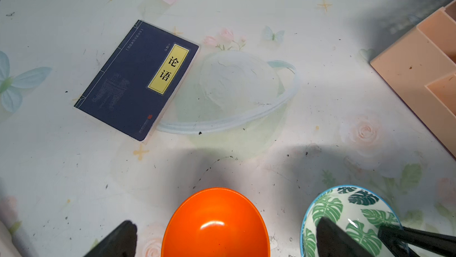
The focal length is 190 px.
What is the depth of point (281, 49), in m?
0.361
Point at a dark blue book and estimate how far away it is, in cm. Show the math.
Location: (130, 90)
Edges: (109, 125), (164, 30)
Apparent size = √((164 - 109)² + (125 - 30)²) = 110 px
Physical size ≈ 18.0 cm
Distance from the camera = focal length × physical size / apparent size = 190 × 18.0 / 110 = 31.1 cm
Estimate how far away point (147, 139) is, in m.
0.291
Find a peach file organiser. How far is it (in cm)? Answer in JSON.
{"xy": [438, 66], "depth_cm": 27.5}
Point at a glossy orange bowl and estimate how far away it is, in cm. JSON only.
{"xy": [215, 237], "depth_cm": 24.7}
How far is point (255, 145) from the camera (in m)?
0.302
